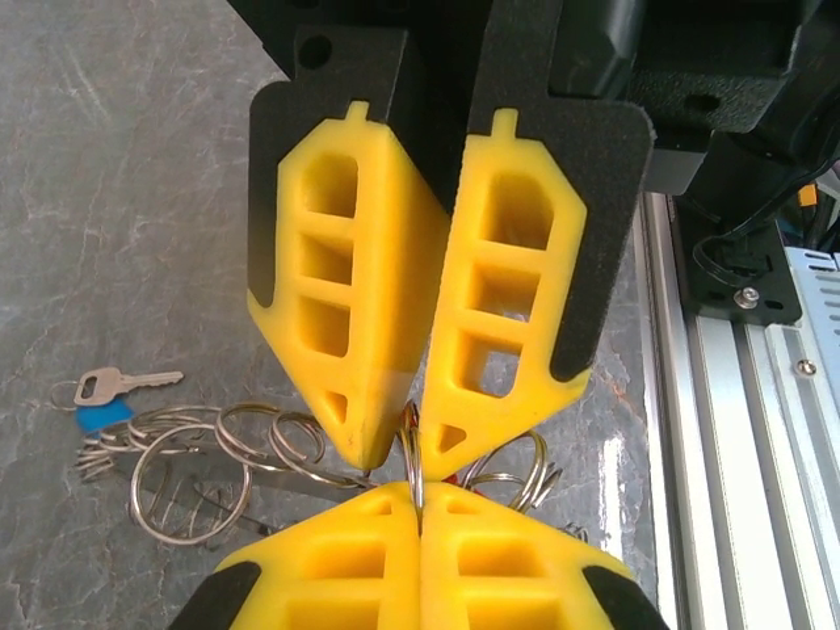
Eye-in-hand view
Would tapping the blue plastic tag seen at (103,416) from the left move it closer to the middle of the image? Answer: yes
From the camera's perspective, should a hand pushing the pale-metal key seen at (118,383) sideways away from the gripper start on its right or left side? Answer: right
